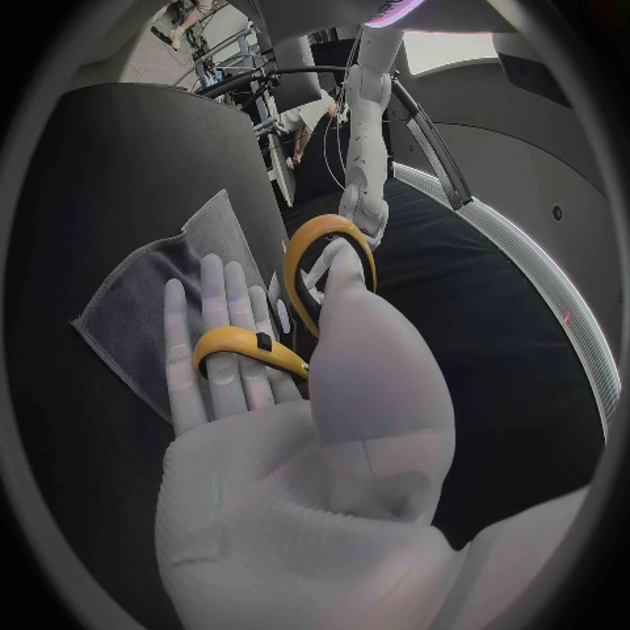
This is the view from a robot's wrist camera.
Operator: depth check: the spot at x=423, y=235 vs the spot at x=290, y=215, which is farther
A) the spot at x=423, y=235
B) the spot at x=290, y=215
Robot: B
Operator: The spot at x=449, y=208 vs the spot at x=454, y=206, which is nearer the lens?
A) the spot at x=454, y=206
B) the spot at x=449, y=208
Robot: A
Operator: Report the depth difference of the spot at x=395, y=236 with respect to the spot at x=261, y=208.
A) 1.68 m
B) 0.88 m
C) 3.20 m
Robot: B
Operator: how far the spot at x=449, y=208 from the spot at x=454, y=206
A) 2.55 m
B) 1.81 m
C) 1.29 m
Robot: C
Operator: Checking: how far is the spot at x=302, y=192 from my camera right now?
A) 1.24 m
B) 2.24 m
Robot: B
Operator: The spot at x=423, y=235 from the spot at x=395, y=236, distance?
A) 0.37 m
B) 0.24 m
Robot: B
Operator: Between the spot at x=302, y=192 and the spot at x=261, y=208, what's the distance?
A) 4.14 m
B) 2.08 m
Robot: B
